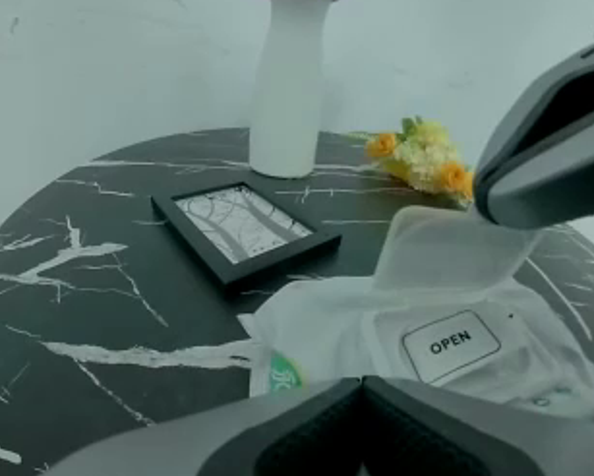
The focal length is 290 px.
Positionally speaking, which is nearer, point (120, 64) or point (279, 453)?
point (279, 453)

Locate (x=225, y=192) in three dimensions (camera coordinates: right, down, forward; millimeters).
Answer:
(-77, -49, 316)

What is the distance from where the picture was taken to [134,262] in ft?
0.737

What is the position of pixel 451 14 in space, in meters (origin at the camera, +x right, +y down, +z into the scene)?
(0.303, -0.483, 0.470)

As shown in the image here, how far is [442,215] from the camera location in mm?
125

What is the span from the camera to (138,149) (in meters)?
0.437

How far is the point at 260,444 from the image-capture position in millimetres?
65

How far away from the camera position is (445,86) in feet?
1.773

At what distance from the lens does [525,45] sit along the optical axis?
0.406m

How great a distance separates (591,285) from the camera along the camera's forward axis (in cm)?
23.7

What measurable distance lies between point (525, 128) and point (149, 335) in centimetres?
22.8

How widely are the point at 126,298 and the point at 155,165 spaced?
0.251 metres

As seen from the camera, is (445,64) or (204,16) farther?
(445,64)

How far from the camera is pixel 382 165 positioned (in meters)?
0.450

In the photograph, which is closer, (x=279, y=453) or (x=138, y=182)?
(x=279, y=453)

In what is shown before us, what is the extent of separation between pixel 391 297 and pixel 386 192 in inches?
10.90

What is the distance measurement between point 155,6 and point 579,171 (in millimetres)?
564
